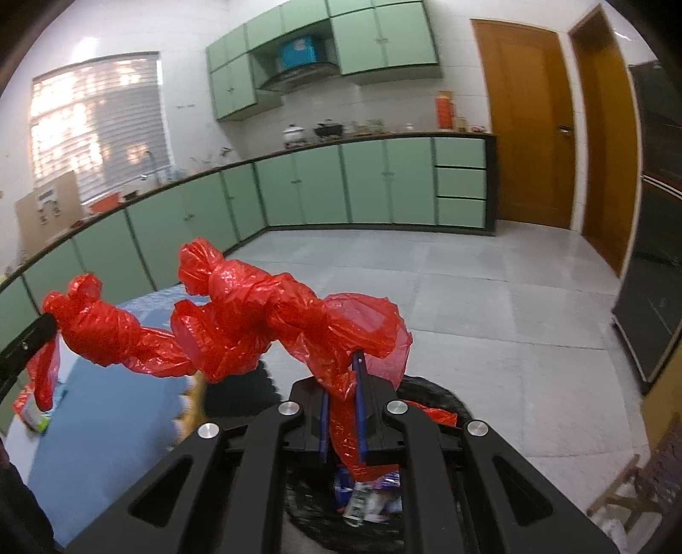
Pick the nearer of the spot at pixel [521, 191] and the spot at pixel [539, 315]. Answer: spot at pixel [539, 315]
How much distance separates the camera from the spot at pixel [361, 195]? (Unit: m) No need to be exact. Leave out the unit. Answer: 2.0
Let me know the depth of the spot at pixel [412, 366]. (Unit: m) No need to be exact. Leave out the unit. Answer: 0.9
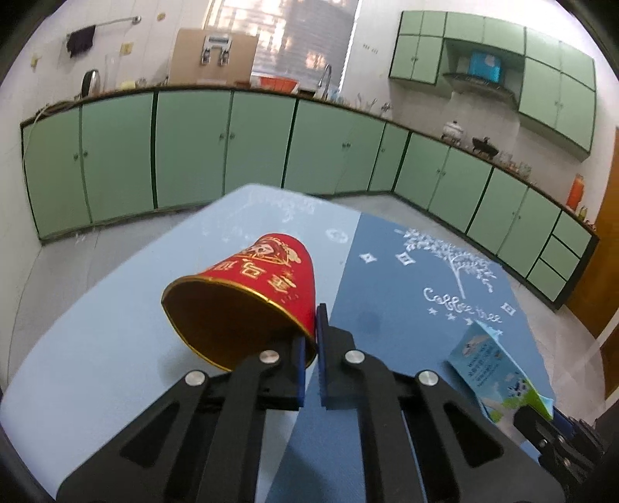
Pick the nearer of the spot at pixel [472, 175] and the spot at pixel [334, 253]. Answer: spot at pixel [334, 253]
How much distance separates the camera from the spot at pixel [234, 82]? (Unit: m) No need to be exact. Leave out the unit. Answer: 1.1
Let me know the depth of the spot at pixel [168, 165]. (Unit: m) No need to be exact. Leave out the unit. Answer: 1.1
